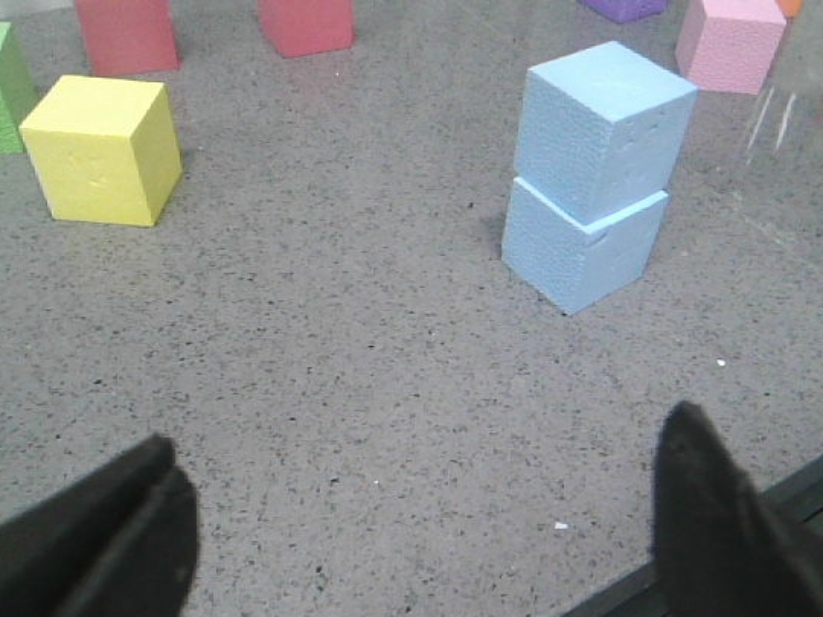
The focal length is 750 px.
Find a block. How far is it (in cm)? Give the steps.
Position in the image: (99, 136)
Endpoints: (26, 144), (178, 156)
Span in the image = sqrt((178 - 26)^2 + (156 - 144)^2) = 152 px
True span: about 8.5 cm
Distance from the camera = focal length * true span / span in the image = 750 * 8.5 / 152 = 41.9 cm
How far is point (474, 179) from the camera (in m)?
0.501
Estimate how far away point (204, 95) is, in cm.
55.5
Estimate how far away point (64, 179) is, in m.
0.425
